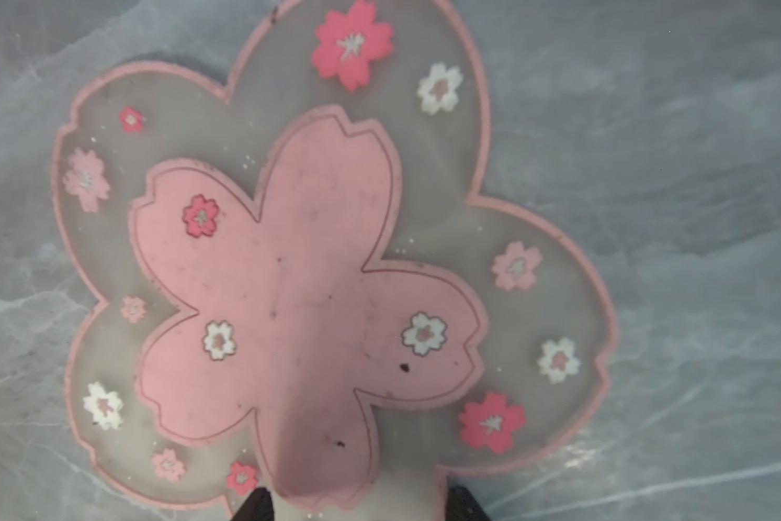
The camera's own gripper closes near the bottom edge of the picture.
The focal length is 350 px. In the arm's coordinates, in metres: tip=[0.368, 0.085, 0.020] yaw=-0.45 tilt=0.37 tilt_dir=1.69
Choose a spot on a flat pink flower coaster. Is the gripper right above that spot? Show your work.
Flat pink flower coaster: pixel (303, 305)
Going straight down, the gripper lands at: (358, 488)
Offset right in the image ≈ -0.014 m
Offset up in the image ≈ 0.050 m
Image right, in the arm's axes = (cos(yaw), sin(yaw)) = (cos(-0.45), sin(-0.45)) = (0.900, -0.435)
Image up, in the arm's axes = (-sin(yaw), cos(yaw)) = (0.435, 0.900)
Move = offset right × image right + offset up × image up = -0.014 × (0.900, -0.435) + 0.050 × (0.435, 0.900) = (0.009, 0.051) m
Target = tip + move = (0.368, 0.085) + (0.009, 0.051) = (0.377, 0.136) m
Distance to move = √(0.009² + 0.051²) = 0.052 m
Lined up (within 0.02 m)? 0.052 ≥ 0.02, so no
